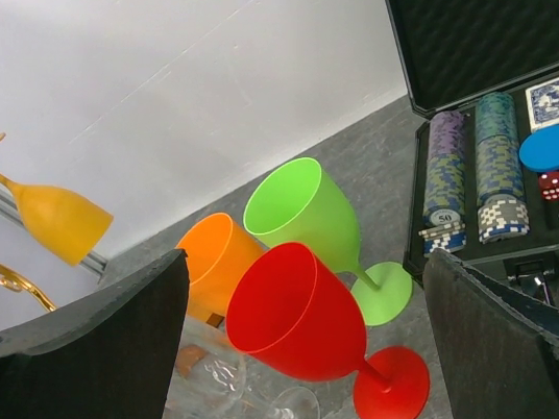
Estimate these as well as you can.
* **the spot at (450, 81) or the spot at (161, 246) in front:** the spot at (450, 81)
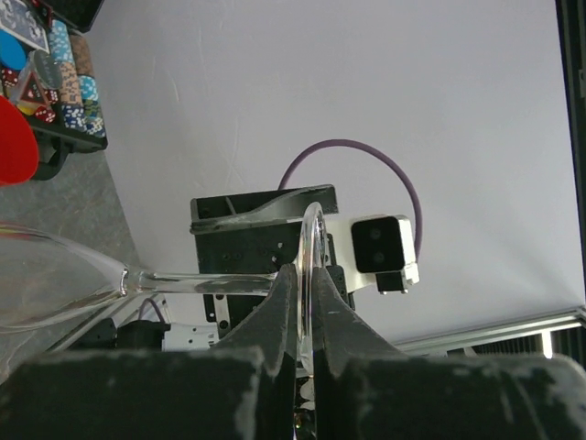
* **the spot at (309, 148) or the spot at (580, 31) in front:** the spot at (309, 148)
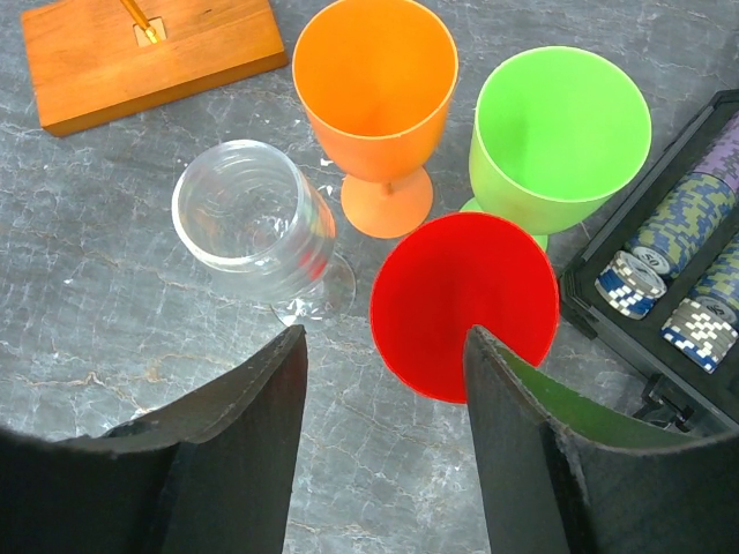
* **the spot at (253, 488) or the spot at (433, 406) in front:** the spot at (253, 488)
